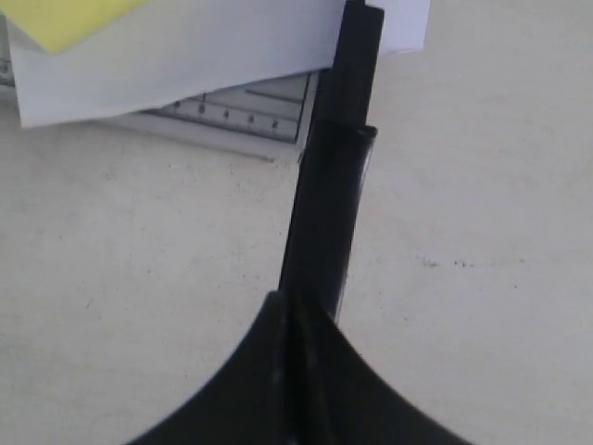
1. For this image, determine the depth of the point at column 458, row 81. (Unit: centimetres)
I'd estimate 23.0 centimetres.
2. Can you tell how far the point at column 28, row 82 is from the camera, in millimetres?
182 millimetres, roughly.
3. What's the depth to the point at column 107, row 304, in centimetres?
Maybe 21.3 centimetres.
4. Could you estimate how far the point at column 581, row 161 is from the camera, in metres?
Roughly 0.228 metres.
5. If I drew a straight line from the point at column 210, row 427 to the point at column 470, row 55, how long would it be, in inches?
Estimated: 8.8 inches.
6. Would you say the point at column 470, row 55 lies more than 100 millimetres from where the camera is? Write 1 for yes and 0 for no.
1
